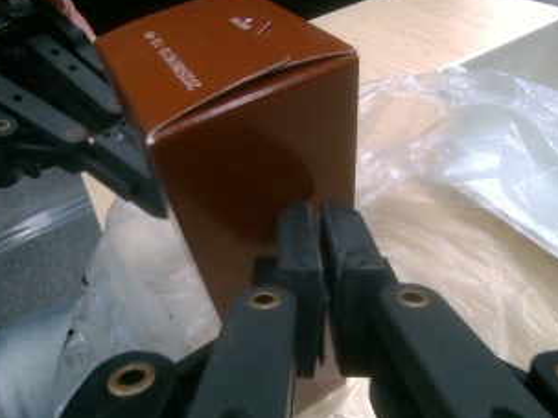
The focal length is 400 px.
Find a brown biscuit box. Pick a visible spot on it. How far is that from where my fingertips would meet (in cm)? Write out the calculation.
Where the fingertips would meet: pixel (310, 231), depth ≈ 11.2 cm
Brown biscuit box: pixel (234, 80), depth ≈ 7.2 cm
Forward = object depth - fingertip depth = 7.2 - 11.2 = -4.0 cm
Right of the fingertips ≈ -1.7 cm
Down from the fingertips ≈ -2.9 cm
Total distance = sqrt(forward^2 + right^2 + down^2) = sqrt((-4.0)^2 + (-1.7)^2 + (-2.9)^2) = 5.2 cm
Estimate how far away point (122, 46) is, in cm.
8.6
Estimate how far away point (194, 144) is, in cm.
7.1
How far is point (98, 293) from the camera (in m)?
0.221
